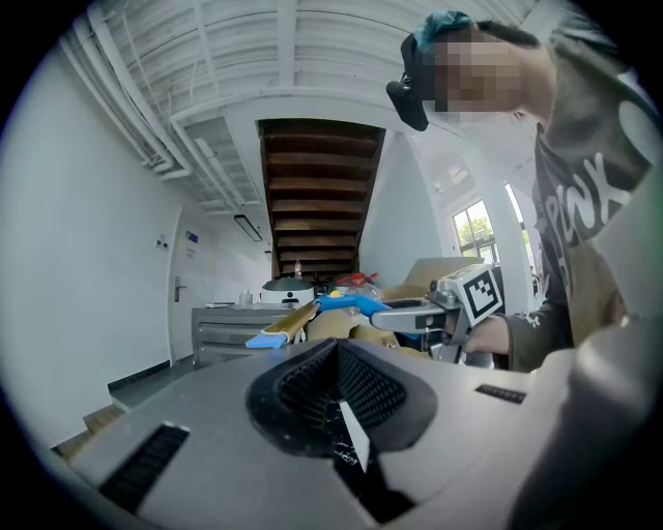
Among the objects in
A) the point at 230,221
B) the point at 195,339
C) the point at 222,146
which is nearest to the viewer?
the point at 195,339

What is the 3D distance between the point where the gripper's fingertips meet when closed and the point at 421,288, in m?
1.055

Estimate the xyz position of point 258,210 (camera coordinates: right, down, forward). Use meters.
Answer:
(-1.535, -1.089, 2.951)

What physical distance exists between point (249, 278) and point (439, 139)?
4708mm

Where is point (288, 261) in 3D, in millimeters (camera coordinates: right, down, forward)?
(-714, -32, 2449)

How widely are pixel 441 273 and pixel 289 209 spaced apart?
1.711 metres

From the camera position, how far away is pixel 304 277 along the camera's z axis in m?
2.617

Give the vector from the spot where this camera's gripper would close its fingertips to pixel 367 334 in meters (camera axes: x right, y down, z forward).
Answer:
(0.128, 0.233, 0.474)

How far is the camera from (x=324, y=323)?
0.811 meters

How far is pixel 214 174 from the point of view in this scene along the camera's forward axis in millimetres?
1508

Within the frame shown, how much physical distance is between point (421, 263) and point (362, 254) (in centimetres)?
149.7

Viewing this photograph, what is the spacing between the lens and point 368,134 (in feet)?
4.592

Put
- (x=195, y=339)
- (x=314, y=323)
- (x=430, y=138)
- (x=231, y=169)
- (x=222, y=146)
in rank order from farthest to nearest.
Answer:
(x=231, y=169) → (x=222, y=146) → (x=430, y=138) → (x=314, y=323) → (x=195, y=339)

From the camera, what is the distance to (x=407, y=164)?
1256mm

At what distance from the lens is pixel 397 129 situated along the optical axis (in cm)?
119.4

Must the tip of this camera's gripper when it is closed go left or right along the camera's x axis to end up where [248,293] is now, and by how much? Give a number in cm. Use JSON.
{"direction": "left", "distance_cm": 44.0}

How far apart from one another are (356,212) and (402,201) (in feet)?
2.255

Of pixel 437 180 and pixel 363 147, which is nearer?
pixel 363 147

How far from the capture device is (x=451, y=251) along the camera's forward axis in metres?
0.975

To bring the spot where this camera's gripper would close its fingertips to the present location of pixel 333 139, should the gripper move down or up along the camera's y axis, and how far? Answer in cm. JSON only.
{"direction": "up", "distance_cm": 131.9}

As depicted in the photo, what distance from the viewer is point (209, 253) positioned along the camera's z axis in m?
2.420

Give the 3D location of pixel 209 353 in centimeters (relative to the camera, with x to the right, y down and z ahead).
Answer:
(-58.6, 43.1, 56.8)

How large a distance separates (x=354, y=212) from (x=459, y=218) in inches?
70.99

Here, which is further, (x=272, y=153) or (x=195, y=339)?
(x=272, y=153)

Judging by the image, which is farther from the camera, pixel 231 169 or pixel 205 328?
pixel 231 169

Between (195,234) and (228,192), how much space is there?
90.6 centimetres

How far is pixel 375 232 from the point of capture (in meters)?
2.080
